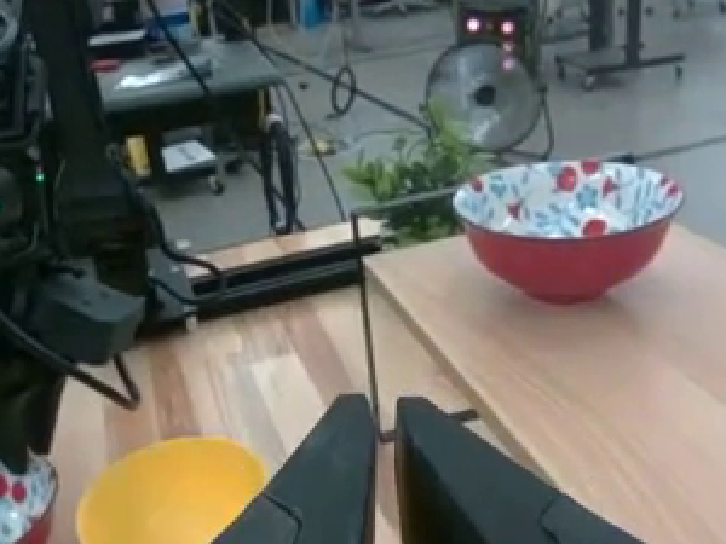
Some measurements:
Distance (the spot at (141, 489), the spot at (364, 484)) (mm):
461
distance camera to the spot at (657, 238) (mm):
412
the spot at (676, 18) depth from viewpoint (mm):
5865
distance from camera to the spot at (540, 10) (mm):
4913
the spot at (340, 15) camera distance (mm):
5365
